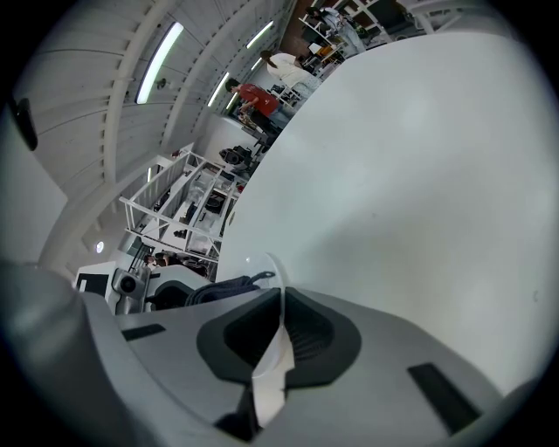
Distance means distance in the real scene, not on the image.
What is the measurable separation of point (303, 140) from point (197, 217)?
1957 millimetres

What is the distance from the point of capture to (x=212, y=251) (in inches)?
80.20

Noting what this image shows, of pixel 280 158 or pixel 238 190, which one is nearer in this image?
pixel 280 158

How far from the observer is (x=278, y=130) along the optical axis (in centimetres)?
218.9

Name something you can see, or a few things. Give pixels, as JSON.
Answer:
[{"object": "cloth", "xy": [217, 288]}, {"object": "thin clear plate", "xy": [272, 346]}]

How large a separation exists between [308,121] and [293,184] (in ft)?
0.610

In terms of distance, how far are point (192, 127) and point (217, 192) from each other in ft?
10.067

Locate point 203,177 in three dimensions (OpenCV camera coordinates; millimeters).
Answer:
(-1530, -909, 2300)

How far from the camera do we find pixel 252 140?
5.691m

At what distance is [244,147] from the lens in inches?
223.05

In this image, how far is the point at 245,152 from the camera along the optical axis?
18.034 feet

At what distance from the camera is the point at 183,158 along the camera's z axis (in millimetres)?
2372

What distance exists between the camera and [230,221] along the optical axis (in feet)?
1.664

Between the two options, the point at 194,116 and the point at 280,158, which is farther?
the point at 194,116

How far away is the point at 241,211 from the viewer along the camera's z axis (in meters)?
0.424

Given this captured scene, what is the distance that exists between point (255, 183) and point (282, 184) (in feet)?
0.585

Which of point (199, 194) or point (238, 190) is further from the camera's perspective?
point (238, 190)

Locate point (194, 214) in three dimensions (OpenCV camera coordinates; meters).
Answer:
(-1.258, -0.135, 1.694)
